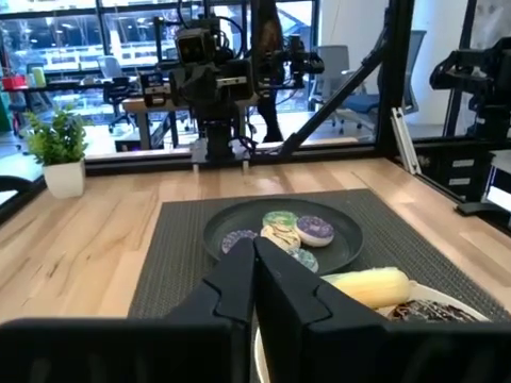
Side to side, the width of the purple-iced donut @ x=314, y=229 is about 45 millimetres.
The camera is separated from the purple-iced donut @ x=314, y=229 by 430 millimetres.
